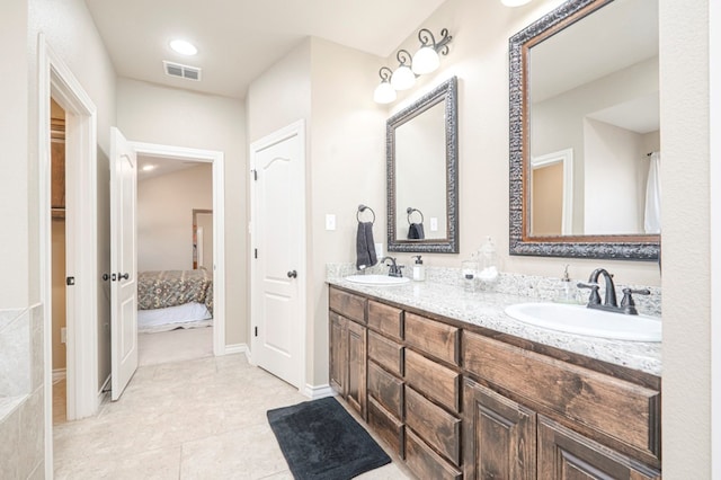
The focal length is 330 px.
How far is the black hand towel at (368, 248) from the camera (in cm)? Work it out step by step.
Endpoints: (361, 221), (367, 267)
Physical size ≈ 35.7 cm
Apparent size = √((367 - 361)² + (267 - 221)²) = 46 px
Distance = focal length × physical size / apparent size = 330 × 35.7 / 46 = 256.1 cm
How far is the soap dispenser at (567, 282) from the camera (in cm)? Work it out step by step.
Endpoints: (566, 264), (567, 303)
Physical size ≈ 16.8 cm
Apparent size = √((567 - 566)² + (303 - 264)²) = 39 px
Distance = focal length × physical size / apparent size = 330 × 16.8 / 39 = 142.2 cm
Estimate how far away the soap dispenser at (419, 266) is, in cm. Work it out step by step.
Endpoints: (418, 254), (418, 281)
Physical size ≈ 18.1 cm
Apparent size = 281 - 254 = 27 px
Distance = focal length × physical size / apparent size = 330 × 18.1 / 27 = 221.2 cm
